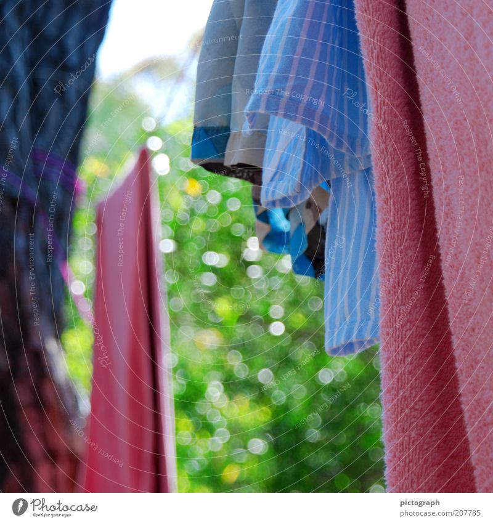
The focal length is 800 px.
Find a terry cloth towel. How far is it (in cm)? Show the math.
Position in the image: (129, 347)
Edges: (129, 490), (144, 150)
Apparent size = √((144 - 129)² + (490 - 150)²) = 340 px
Actual size ≈ 65.0 cm
Depth = focal length · actual size / apparent size = 800 · 65.0 / 340 = 152.9 cm
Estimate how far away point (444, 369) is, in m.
1.06
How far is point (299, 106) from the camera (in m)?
1.17
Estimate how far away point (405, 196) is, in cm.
107.1
